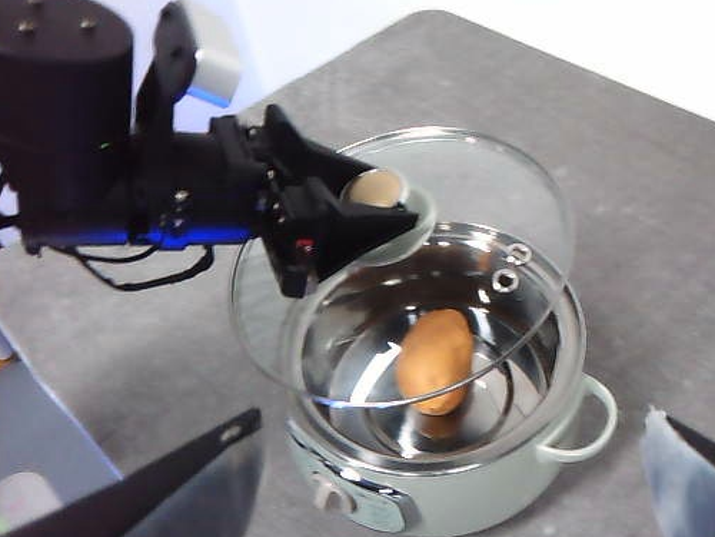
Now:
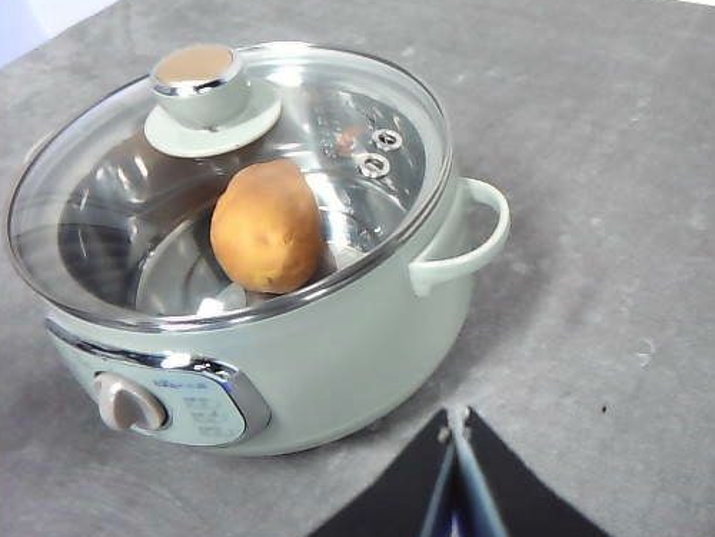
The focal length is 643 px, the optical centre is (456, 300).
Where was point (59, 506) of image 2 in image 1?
[261, 529]
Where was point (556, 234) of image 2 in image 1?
[652, 388]
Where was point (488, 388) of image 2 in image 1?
[572, 516]
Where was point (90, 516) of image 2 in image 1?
out of view
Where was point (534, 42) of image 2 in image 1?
[671, 183]
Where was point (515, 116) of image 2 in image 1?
[640, 261]
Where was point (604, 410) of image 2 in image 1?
out of view
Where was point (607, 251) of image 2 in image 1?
[690, 415]
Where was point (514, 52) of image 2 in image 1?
[651, 190]
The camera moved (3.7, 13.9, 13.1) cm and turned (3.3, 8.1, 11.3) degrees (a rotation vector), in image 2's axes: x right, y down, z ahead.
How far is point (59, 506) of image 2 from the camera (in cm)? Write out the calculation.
Same point in image 1: (261, 529)
Lens distortion: small
Corrected for the turn = (261, 529) rotated by (-3.3, -8.1, -11.3) degrees = (208, 631)
Parallax in x = 208 - 59 = 149 px
Pixels from centre = 208 - 456 = -248 px
Depth = (focal length × move right - pixels from centre × move ahead) / parallax = (643 × 3.7 - (-248) × 13.1) / 149 = (2379.1 - (-3248.8)) / 149 = 5627.9 / 149 = 37.8 cm
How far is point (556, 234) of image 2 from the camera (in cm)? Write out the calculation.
Same point in image 1: (652, 388)
Lens distortion: small
Corrected for the turn = (652, 388) rotated by (-3.3, -8.1, -11.3) degrees = (574, 392)
Parallax in y = 392 - 234 = 158 px
Pixels from centre = 392 - 300 = 92 px
Depth = (focal length × move down - pixels from centre × move ahead) / parallax = (643 × 13.9 - 92 × 13.1) / 158 = (8937.7 - 1205.2) / 158 = 7732.5 / 158 = 48.9 cm
